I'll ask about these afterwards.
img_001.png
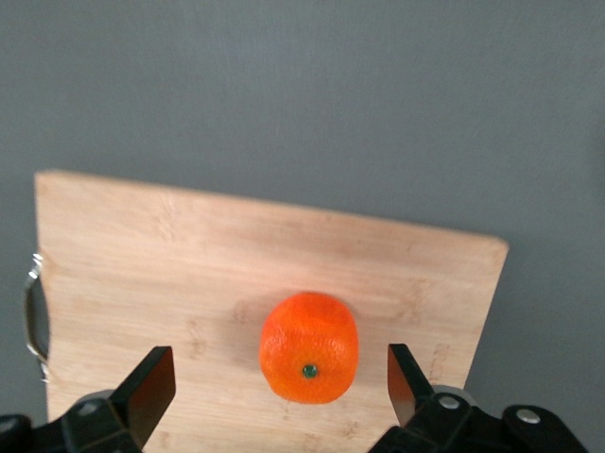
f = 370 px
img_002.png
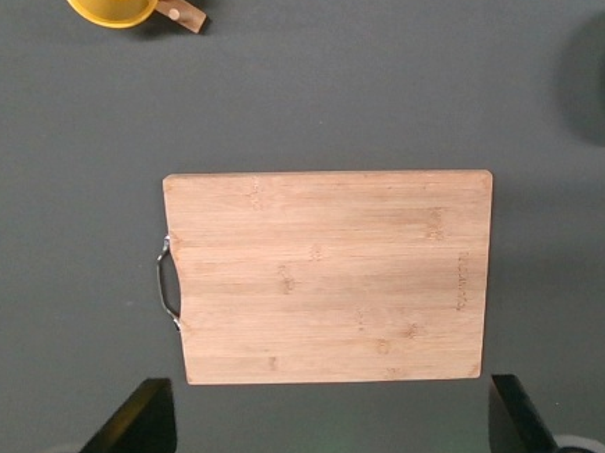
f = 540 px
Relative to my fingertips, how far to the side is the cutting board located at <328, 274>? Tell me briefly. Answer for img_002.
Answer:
31 millimetres to the left to line up with the cutting board located at <328, 274>.
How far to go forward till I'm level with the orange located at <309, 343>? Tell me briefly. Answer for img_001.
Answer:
Approx. 59 millimetres.
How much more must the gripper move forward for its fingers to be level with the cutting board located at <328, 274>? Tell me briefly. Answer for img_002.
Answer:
Something like 403 millimetres.
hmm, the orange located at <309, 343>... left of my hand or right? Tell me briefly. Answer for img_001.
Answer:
The answer is right.
